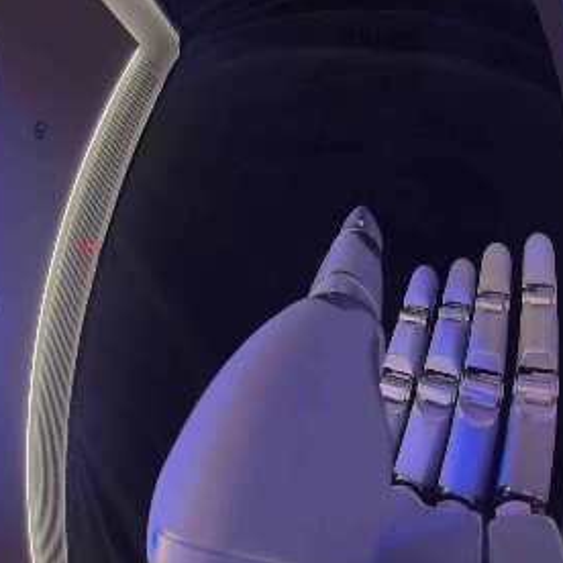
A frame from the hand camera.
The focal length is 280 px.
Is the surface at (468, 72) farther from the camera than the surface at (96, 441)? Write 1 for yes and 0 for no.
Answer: 0
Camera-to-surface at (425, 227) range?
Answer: 54.5 centimeters.
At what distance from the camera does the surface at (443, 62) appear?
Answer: 64.3 centimeters.
